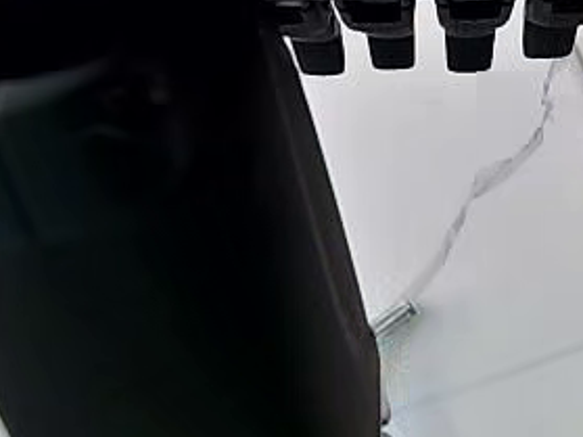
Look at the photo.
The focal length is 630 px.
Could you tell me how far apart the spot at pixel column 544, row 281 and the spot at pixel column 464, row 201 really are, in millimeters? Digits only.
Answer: 95
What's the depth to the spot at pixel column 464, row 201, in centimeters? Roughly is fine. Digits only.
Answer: 54
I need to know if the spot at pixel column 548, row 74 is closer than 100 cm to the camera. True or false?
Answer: true
